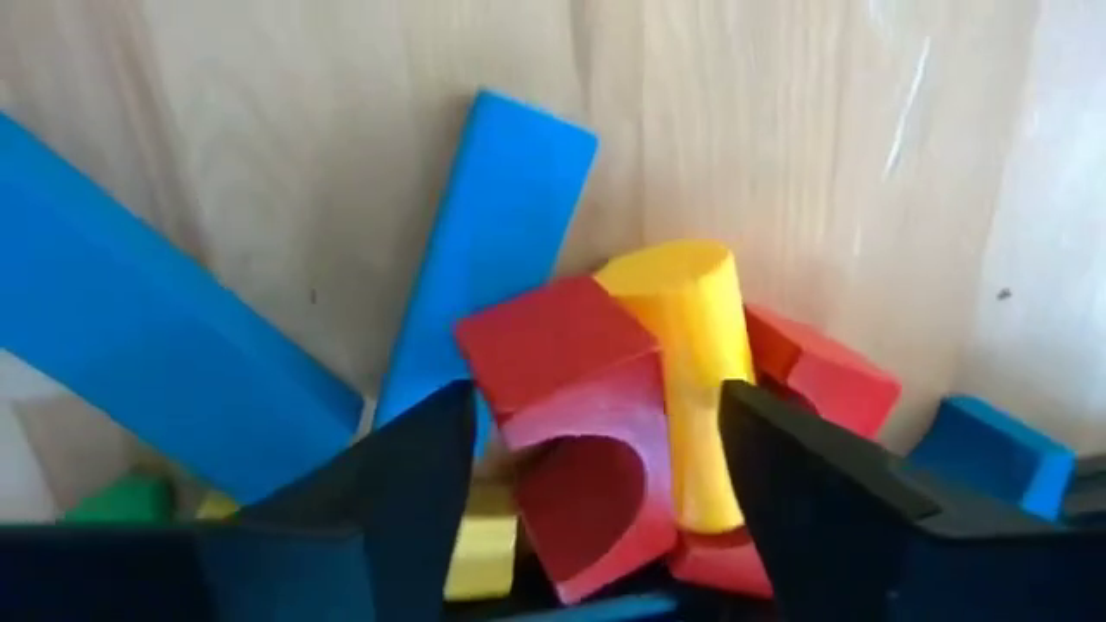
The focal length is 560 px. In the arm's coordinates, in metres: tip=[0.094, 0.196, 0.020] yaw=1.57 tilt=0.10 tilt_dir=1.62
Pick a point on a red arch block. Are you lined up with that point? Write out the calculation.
Red arch block: at (579, 467)
Spot straight below the gripper: (605, 404)
Offset right in the image ≈ -0.002 m
Offset up in the image ≈ -0.024 m
Image right, in the arm's axes = (cos(yaw), sin(yaw)) = (cos(1.57), sin(1.57)) = (0.001, 1.000)
Image up, in the arm's axes = (-sin(yaw), cos(yaw)) = (-1.000, 0.001)
Move = offset right × image right + offset up × image up = -0.002 × (0.001, 1.000) + (-0.024) × (-1.000, 0.001) = (0.024, -0.002) m
Target = tip + move = (0.094, 0.196) + (0.024, -0.002) = (0.118, 0.194) m
Distance to move = √(0.024² + (-0.002)²) = 0.024 m
Lined up (within 0.02 m)? 0.024 ≥ 0.02, so no
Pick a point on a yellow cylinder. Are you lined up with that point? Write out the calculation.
Yellow cylinder: at (692, 380)
Spot straight below the gripper: (605, 404)
Offset right in the image ≈ 0.017 m
Offset up in the image ≈ 0.006 m
Image right, in the arm's axes = (cos(yaw), sin(yaw)) = (cos(1.57), sin(1.57)) = (0.001, 1.000)
Image up, in the arm's axes = (-sin(yaw), cos(yaw)) = (-1.000, 0.001)
Move = offset right × image right + offset up × image up = 0.017 × (0.001, 1.000) + 0.006 × (-1.000, 0.001) = (-0.006, 0.017) m
Target = tip + move = (0.094, 0.196) + (-0.006, 0.017) = (0.088, 0.213) m
Distance to move = √((-0.006)² + 0.017²) = 0.018 m
Lined up (within 0.02 m)? 0.018 < 0.02, so yes
